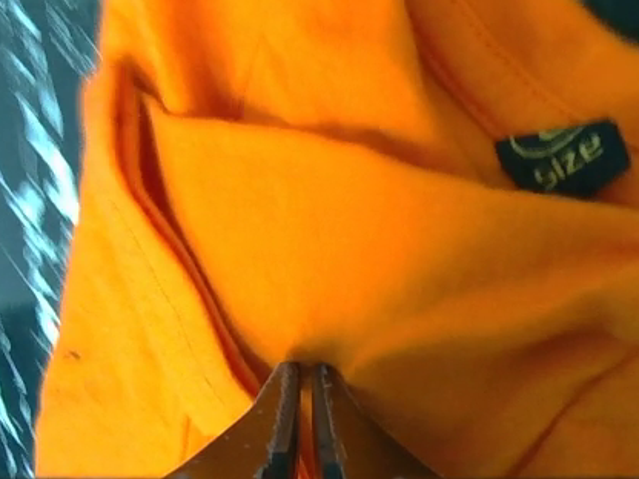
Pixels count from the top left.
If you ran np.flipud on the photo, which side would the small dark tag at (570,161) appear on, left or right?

right

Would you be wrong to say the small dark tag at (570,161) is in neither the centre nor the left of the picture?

no

